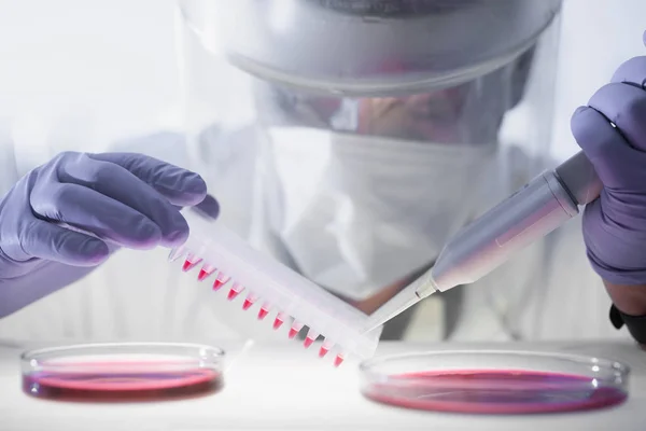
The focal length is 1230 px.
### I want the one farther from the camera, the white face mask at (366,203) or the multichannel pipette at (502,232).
The white face mask

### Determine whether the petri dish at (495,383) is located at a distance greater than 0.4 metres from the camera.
Yes

